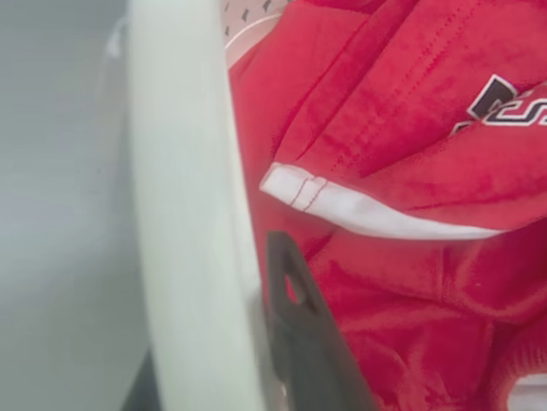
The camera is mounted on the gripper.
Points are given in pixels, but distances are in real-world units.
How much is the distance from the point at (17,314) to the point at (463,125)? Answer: It's about 18.9 cm.
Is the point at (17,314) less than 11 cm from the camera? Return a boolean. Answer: False
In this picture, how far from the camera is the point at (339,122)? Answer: Maybe 17.6 cm.
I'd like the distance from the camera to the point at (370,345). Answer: Maybe 17.2 cm.
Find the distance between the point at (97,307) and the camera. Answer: Maybe 19.2 cm.
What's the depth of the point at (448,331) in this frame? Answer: Around 17.4 cm.
